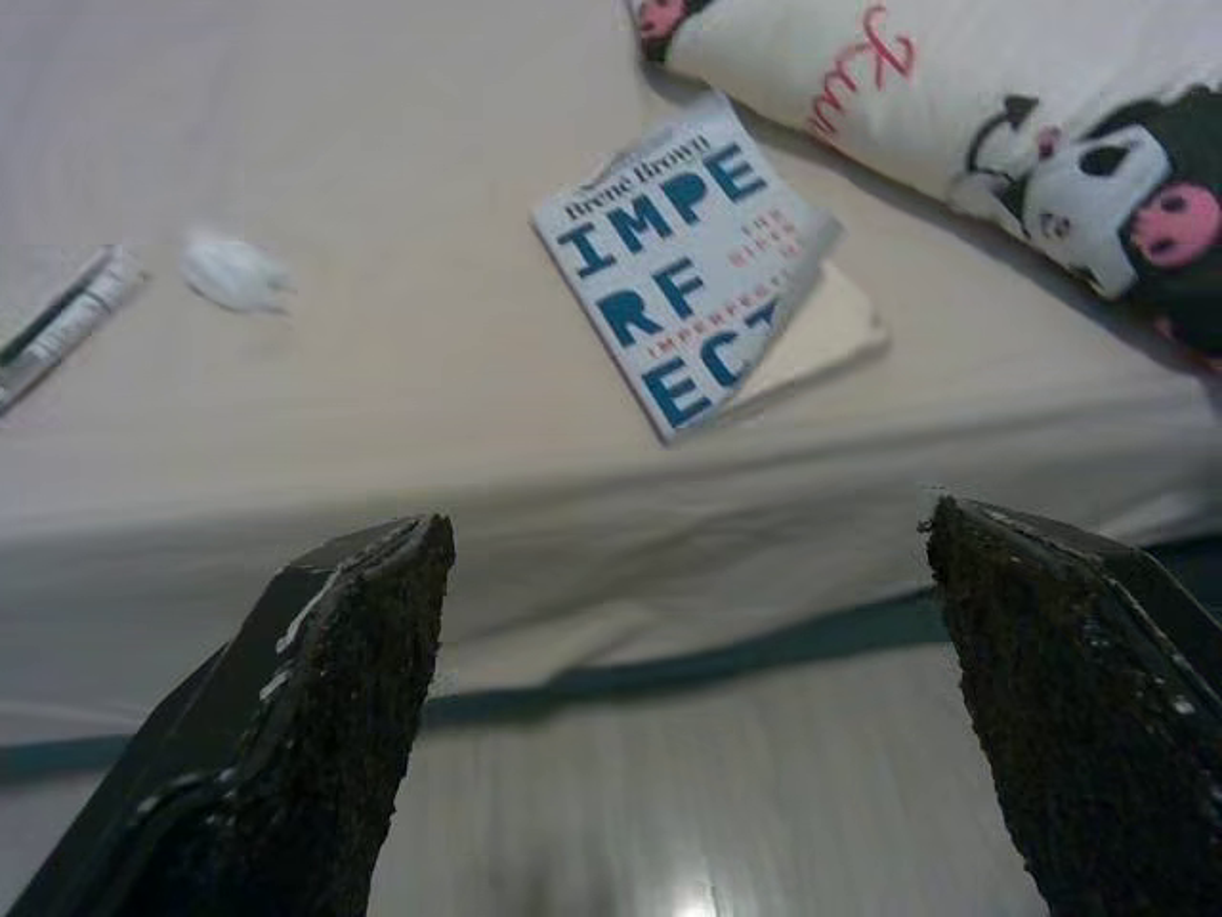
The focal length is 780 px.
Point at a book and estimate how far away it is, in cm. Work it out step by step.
Position in the image: (695, 258)
Opposite edges: (598, 332), (800, 197)
Size in pixels = sqrt((800 - 598)^2 + (332 - 197)^2) = 243 px
Actual size ≈ 16.0 cm
Depth = focal length * actual size / size in pixels = 780 * 16.0 / 243 = 51.4 cm
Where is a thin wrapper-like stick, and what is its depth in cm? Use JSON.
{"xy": [67, 316], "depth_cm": 52.6}
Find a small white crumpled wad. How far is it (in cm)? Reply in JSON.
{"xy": [237, 274], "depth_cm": 54.1}
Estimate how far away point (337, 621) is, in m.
0.070
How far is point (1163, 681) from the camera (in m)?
0.062
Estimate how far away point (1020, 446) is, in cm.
46.4
